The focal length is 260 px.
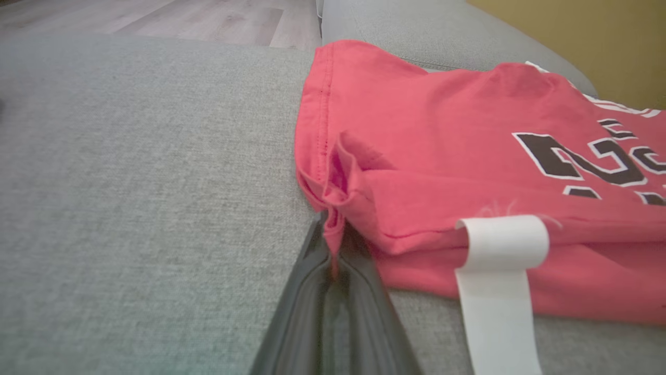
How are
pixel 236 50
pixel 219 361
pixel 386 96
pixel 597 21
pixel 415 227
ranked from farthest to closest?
pixel 597 21
pixel 236 50
pixel 386 96
pixel 415 227
pixel 219 361

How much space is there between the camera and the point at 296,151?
12.4cm

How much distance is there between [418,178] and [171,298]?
102 millimetres

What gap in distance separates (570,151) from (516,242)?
133mm

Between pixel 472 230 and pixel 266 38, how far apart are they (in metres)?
1.56

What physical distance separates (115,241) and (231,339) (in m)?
0.06

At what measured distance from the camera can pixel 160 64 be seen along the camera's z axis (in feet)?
0.60

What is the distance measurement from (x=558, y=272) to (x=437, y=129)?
0.10 metres

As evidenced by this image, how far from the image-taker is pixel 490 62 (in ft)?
1.54

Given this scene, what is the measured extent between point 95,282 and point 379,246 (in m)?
0.10

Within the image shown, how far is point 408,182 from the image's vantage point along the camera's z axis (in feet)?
0.35

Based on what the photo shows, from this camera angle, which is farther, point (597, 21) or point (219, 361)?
point (597, 21)

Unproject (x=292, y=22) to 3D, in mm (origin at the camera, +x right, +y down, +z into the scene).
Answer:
(-263, -1123, 1575)

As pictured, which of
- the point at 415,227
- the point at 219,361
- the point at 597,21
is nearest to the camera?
the point at 219,361

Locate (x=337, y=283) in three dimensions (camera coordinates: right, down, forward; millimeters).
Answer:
(1, 29, 87)

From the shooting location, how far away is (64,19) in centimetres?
112.7

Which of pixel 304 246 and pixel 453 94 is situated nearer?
pixel 304 246

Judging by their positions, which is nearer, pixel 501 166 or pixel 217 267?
pixel 217 267

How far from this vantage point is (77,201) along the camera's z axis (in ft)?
0.32

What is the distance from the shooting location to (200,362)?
72 millimetres

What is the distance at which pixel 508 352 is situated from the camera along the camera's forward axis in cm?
8.4

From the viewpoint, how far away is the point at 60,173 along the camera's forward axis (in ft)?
0.34

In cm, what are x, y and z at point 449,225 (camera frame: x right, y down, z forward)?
(4.3, 0.9, 9.4)
